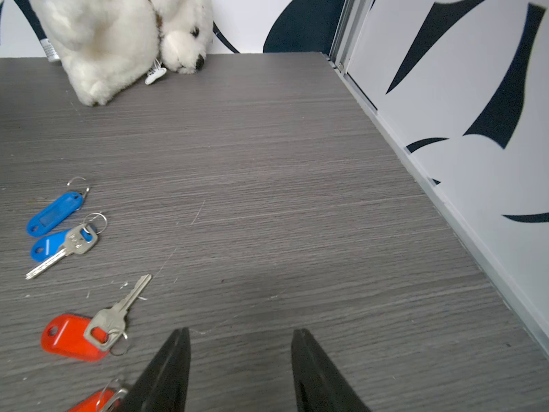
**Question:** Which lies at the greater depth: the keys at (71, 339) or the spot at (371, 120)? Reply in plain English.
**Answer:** Of the keys at (71, 339) and the spot at (371, 120), the more remote from the camera is the spot at (371, 120).

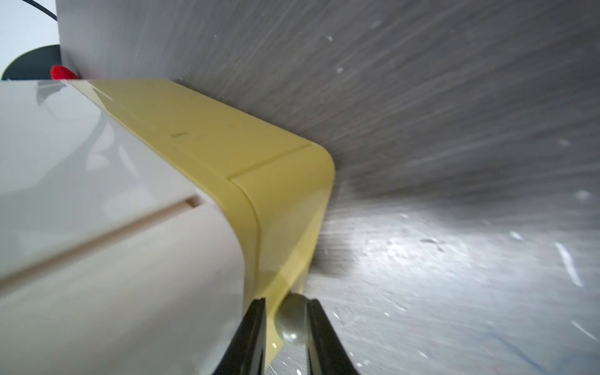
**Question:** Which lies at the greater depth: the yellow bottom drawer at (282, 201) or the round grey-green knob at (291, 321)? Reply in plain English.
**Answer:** Of the yellow bottom drawer at (282, 201) and the round grey-green knob at (291, 321), the more remote from the camera is the round grey-green knob.

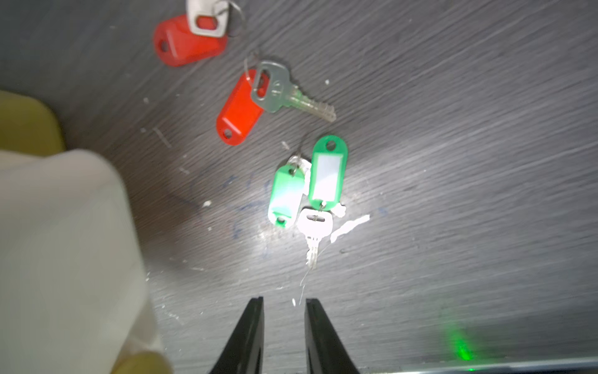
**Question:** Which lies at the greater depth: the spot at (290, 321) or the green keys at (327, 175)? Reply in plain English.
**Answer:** Of the spot at (290, 321) and the green keys at (327, 175), the more remote from the camera is the spot at (290, 321).

